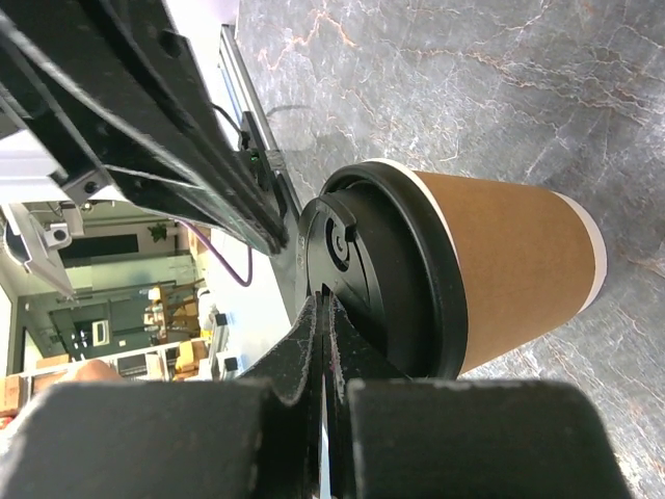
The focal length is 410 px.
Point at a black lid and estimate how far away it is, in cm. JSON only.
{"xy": [379, 250], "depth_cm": 11.5}
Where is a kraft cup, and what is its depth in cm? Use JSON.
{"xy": [530, 248], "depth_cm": 13.5}
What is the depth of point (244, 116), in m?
0.583
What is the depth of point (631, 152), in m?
0.150
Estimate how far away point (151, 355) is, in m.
3.515
